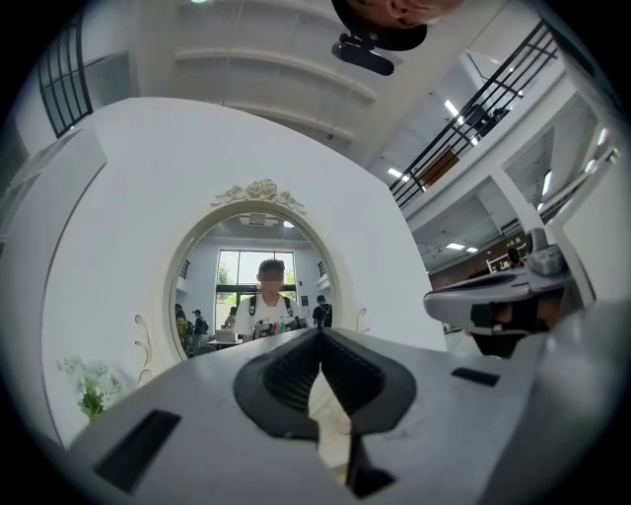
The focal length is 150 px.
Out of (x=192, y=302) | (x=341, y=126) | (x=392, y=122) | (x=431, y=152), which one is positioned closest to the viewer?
(x=192, y=302)

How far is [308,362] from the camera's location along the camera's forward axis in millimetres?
87

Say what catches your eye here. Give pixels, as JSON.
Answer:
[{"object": "mirror", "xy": [247, 285]}]

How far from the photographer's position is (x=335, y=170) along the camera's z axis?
782mm

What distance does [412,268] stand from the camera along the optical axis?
690 mm

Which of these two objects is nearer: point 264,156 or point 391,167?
point 264,156

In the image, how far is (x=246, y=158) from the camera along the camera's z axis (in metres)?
0.525

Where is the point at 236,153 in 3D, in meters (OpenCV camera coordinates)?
(-0.345, -0.426, 0.515)

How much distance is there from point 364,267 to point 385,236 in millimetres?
264

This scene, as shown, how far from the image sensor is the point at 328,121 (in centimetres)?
343.2

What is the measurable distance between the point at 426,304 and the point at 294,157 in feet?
2.610

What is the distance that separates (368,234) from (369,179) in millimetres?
560

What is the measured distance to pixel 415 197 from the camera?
2.591m

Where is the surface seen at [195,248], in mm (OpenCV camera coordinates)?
(-351, -16, 359)

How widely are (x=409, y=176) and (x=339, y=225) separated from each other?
3.392 meters

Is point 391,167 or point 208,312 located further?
point 391,167

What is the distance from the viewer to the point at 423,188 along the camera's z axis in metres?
2.378

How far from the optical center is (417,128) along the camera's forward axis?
2860mm
